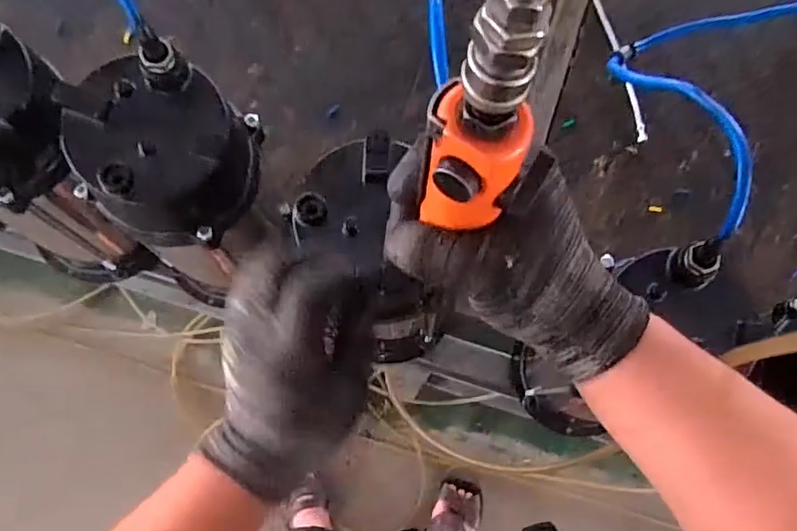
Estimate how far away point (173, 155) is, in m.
0.373
